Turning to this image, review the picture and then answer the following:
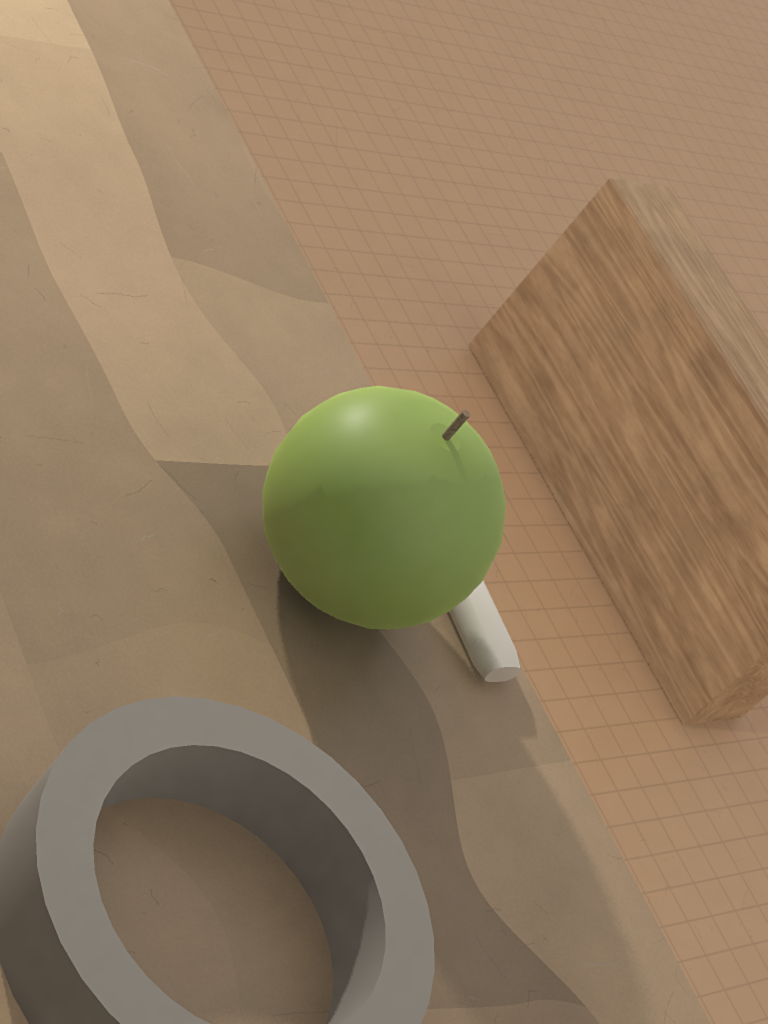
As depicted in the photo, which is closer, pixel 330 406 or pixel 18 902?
pixel 18 902

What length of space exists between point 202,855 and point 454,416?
14.3cm

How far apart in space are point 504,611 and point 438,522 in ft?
5.025

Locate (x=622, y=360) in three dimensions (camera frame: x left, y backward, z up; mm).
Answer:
(-255, -2154, 162)

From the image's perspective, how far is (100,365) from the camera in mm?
584

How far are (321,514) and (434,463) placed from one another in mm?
33

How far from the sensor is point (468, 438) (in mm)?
551

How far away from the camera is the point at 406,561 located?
53.2cm

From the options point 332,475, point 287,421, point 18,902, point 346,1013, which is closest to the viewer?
point 18,902

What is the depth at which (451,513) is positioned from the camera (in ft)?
1.753

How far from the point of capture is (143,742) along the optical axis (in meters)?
0.469

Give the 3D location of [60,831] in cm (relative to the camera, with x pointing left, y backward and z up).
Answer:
(7.1, -44.0, -7.0)

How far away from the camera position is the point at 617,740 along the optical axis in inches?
79.78

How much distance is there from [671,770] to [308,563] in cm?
155.6

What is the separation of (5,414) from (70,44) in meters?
0.186

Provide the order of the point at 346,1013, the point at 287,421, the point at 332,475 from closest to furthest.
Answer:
the point at 346,1013 < the point at 332,475 < the point at 287,421

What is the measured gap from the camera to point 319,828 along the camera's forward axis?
19.41 inches

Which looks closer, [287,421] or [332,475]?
[332,475]

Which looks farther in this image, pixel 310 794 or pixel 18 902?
pixel 310 794

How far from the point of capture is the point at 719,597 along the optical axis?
6.757ft

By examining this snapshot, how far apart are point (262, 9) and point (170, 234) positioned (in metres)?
2.001

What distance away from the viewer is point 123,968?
426mm

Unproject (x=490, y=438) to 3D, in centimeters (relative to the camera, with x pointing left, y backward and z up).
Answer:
(-11.9, -224.0, 8.2)
